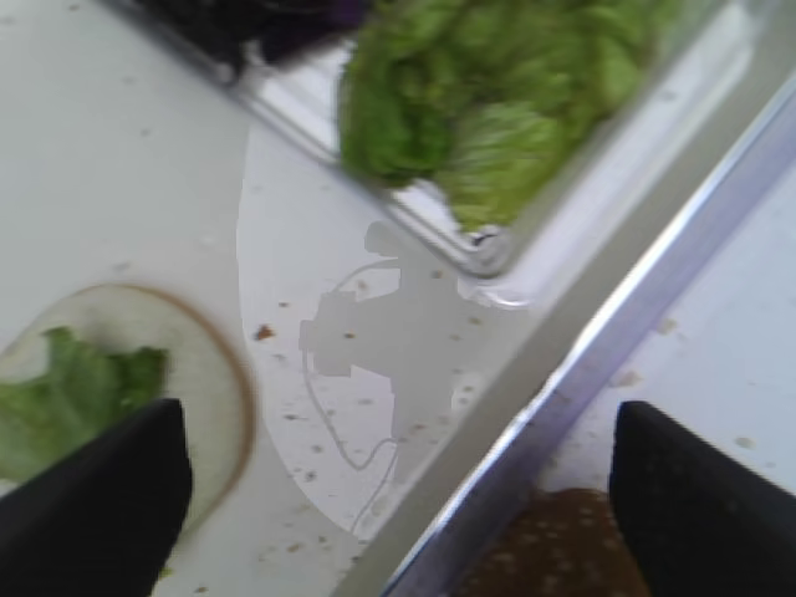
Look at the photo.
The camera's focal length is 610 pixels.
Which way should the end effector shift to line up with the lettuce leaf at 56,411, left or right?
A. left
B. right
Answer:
A. left
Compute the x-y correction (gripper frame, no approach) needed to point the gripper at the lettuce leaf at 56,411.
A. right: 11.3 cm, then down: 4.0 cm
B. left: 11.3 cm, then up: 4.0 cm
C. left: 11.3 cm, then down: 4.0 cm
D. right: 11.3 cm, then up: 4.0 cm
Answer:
C. left: 11.3 cm, then down: 4.0 cm
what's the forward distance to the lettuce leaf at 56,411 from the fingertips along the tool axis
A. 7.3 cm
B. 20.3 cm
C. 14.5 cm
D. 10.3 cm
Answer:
A. 7.3 cm
